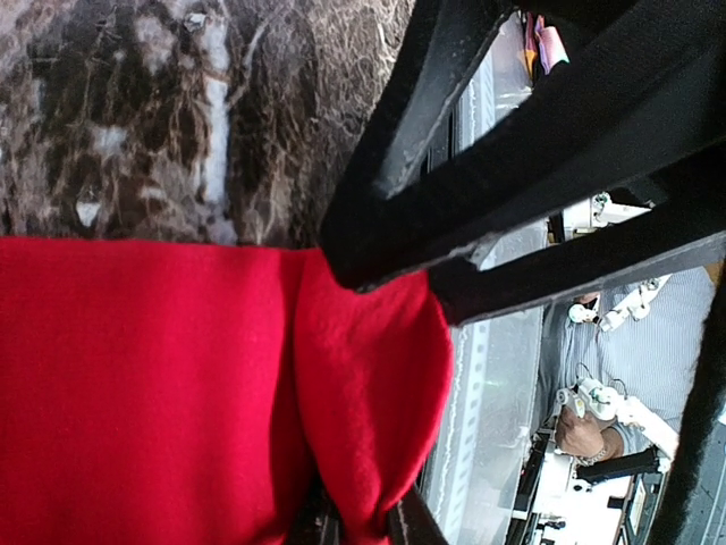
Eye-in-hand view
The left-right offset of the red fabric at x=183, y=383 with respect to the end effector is 29 mm left.
